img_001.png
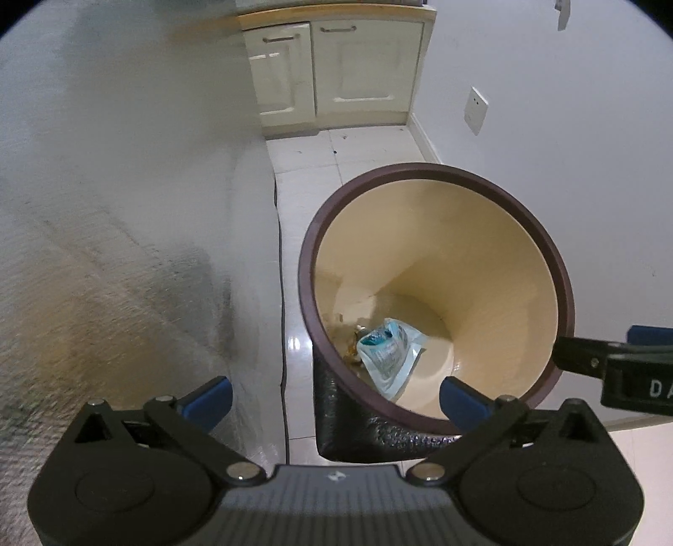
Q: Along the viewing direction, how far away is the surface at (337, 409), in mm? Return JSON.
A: {"result_mm": 464}
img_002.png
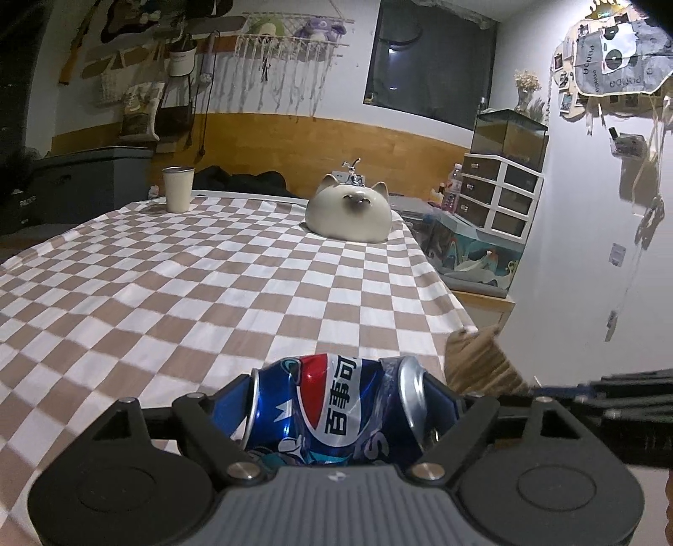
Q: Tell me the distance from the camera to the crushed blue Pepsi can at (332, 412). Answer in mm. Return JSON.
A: {"result_mm": 118}
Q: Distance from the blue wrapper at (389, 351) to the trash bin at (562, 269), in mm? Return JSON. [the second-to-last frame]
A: {"result_mm": 241}
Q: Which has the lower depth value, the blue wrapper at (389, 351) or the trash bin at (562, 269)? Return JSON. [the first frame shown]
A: {"result": "trash bin"}
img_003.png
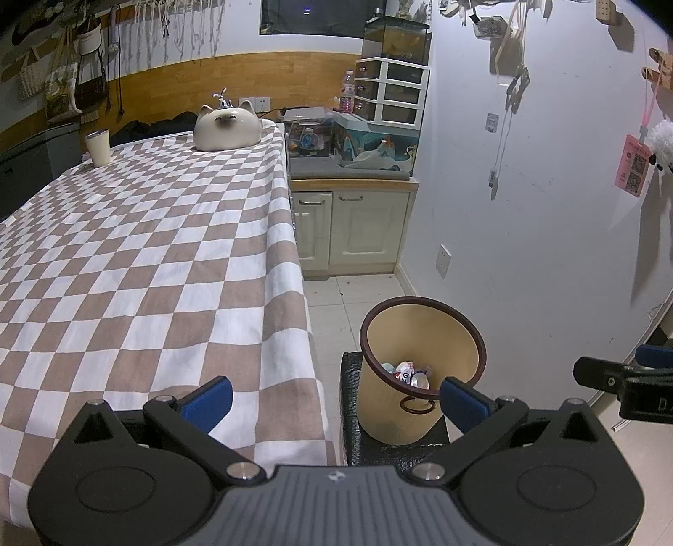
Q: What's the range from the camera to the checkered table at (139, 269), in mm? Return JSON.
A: {"result_mm": 276}
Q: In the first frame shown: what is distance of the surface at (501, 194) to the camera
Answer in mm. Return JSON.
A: {"result_mm": 275}
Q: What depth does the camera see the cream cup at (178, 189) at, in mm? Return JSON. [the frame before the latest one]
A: {"result_mm": 605}
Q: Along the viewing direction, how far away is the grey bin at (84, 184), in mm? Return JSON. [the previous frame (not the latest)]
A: {"result_mm": 1073}
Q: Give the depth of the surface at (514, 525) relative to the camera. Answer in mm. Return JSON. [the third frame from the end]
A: {"result_mm": 39}
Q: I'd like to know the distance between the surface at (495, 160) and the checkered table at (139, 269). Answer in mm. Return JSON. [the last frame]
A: {"result_mm": 880}
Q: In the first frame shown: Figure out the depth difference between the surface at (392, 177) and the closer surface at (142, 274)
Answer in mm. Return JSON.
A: {"result_mm": 88}
